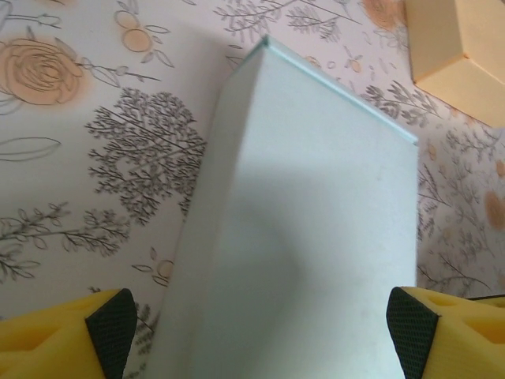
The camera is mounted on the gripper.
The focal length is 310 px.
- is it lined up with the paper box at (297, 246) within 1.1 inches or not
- Yes.
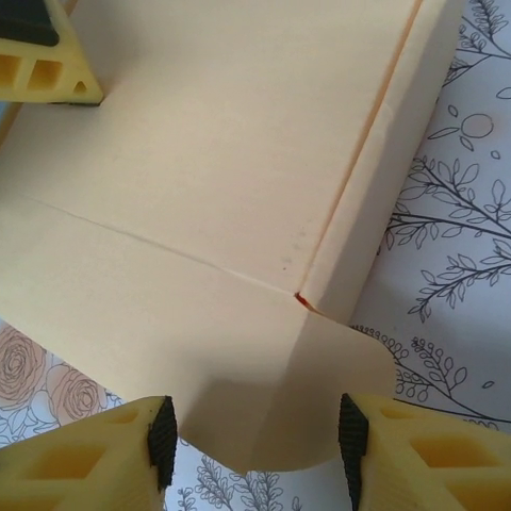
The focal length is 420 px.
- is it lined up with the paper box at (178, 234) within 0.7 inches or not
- No.
